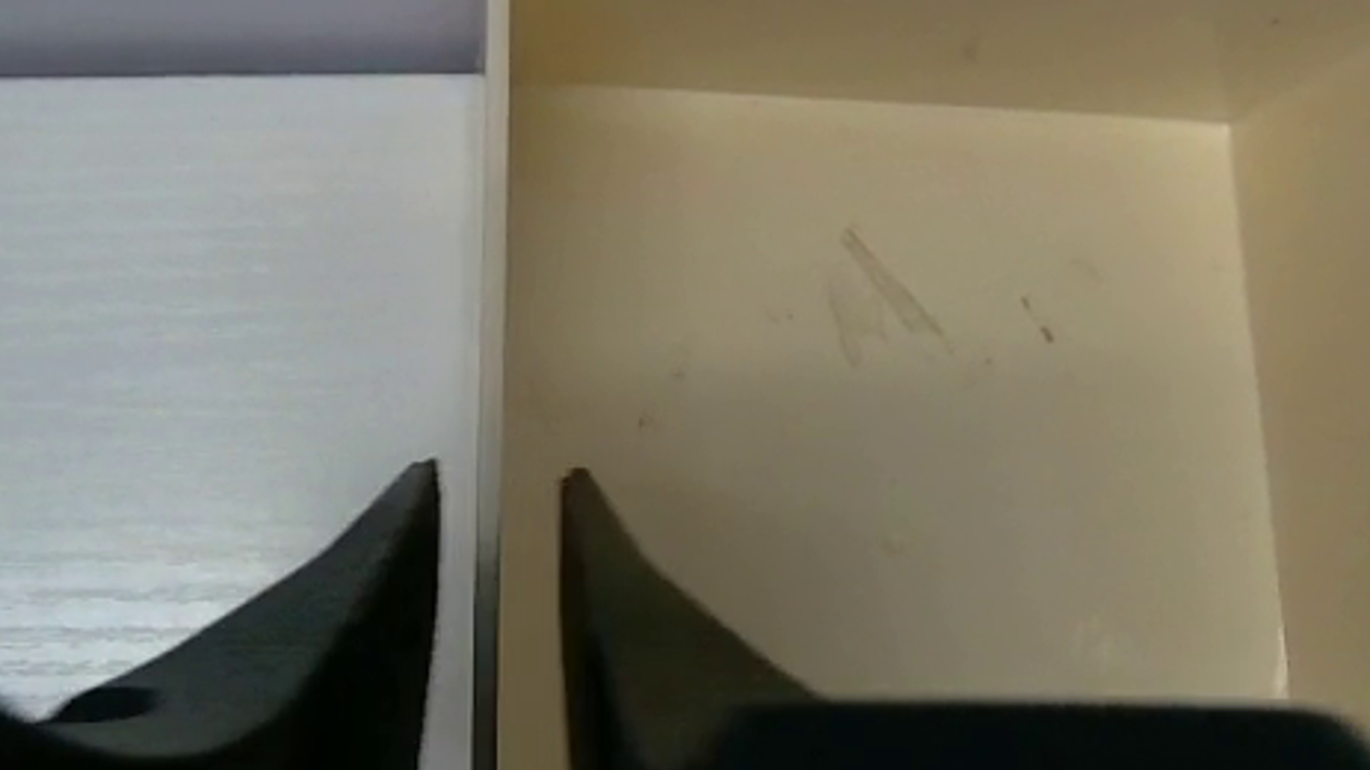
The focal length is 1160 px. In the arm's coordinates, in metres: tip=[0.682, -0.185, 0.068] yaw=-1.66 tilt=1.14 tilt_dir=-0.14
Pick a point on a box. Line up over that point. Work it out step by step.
Box: pixel (995, 262)
Where the gripper would land: (478, 522)
Offset right in the picture ≈ 0.090 m
Offset up in the picture ≈ 0.046 m
Picture right, in the arm's axes = (cos(yaw), sin(yaw)) = (cos(-1.66), sin(-1.66)) = (-0.089, -0.996)
Picture up, in the arm's axes = (-sin(yaw), cos(yaw)) = (0.996, -0.089)
Move = offset right × picture right + offset up × picture up = 0.090 × (-0.089, -0.996) + 0.046 × (0.996, -0.089) = (0.038, -0.094) m
New position = tip + move = (0.682, -0.185) + (0.038, -0.094) = (0.720, -0.279) m
Distance to move = √(0.038² + (-0.094)²) = 0.101 m
Lined up to begin with (within 0.02 m)? 0.101 ≥ 0.02, so no
